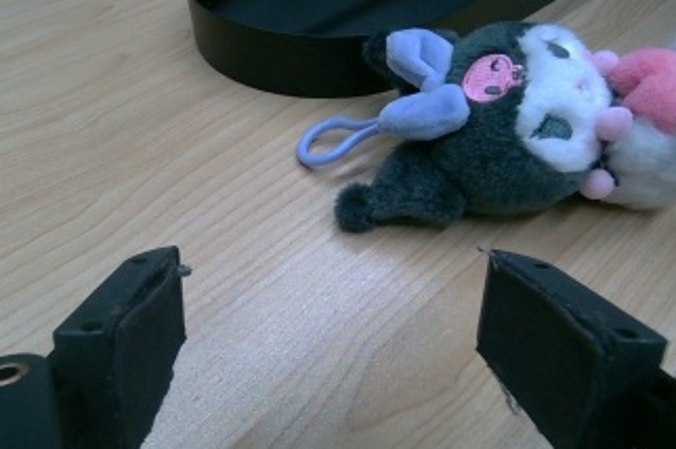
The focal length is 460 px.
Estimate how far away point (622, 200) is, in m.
0.16
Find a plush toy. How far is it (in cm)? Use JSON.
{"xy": [502, 114], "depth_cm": 14.5}
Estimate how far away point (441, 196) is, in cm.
15.6
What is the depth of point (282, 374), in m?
0.14
